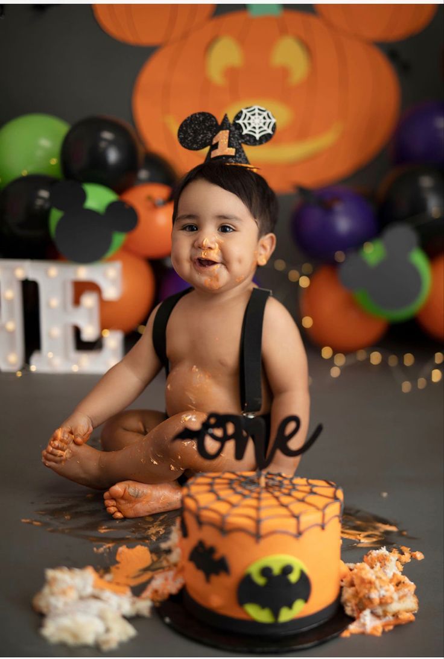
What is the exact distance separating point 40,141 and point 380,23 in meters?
1.34

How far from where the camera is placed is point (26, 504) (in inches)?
54.2

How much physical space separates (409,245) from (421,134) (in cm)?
43

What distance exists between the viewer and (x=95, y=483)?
140 cm

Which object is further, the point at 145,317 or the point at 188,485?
the point at 145,317

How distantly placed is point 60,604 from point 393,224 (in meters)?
1.81

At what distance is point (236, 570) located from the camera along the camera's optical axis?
0.97m

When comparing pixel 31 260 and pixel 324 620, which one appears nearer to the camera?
pixel 324 620

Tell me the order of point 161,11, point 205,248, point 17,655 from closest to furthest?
point 17,655, point 205,248, point 161,11

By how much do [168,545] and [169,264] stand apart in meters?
1.47

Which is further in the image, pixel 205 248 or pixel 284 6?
pixel 284 6

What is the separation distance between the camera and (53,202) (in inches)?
87.2

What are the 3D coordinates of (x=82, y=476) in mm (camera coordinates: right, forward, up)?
(-251, 1394, -264)

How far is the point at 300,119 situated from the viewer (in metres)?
2.94

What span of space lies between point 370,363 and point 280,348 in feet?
4.11

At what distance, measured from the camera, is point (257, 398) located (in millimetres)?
1348

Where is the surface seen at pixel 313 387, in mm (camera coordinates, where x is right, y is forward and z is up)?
(261, 2217, -167)

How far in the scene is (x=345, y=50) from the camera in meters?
2.87

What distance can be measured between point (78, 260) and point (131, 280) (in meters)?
0.20

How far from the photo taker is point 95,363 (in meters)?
2.34

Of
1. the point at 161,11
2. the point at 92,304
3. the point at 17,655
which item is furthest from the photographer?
the point at 161,11

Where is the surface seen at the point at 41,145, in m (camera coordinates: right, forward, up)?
(-0.56, 2.42, 0.58)

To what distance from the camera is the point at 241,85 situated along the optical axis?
2.91 metres
